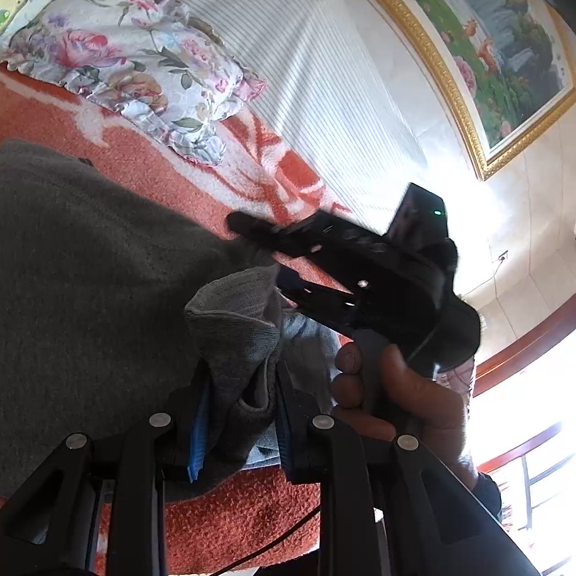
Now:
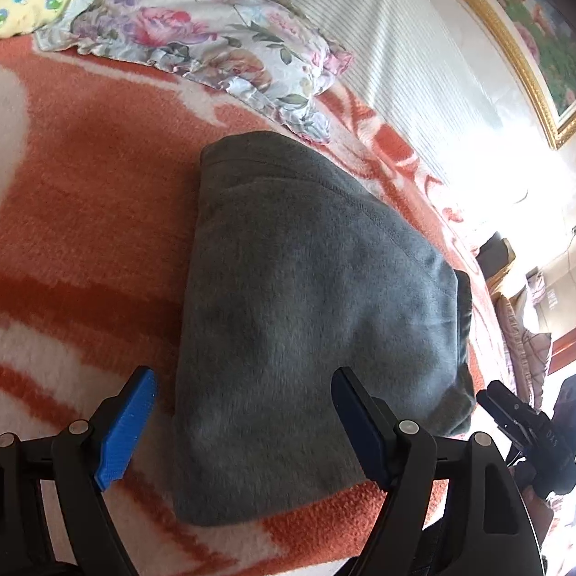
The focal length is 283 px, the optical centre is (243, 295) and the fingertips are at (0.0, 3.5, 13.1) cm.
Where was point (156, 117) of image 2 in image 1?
[47, 135]
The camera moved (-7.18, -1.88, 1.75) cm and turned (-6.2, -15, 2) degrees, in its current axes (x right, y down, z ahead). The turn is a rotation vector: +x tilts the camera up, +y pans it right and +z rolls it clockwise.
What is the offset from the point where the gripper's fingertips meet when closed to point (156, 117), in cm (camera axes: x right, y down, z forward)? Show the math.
Same point in image 1: (47, 135)
Lens distortion: too large to triangulate
Estimated depth ≈ 21.2 cm
Right of the camera ≈ -8.0 cm
Down from the camera ≈ -16.3 cm
From the fingertips = (right, down, depth) − fingertips = (-8.0, -16.3, 21.2) − (0.0, 3.5, 13.1) = (-8.0, -19.8, 8.1) cm
Between the fingers? no
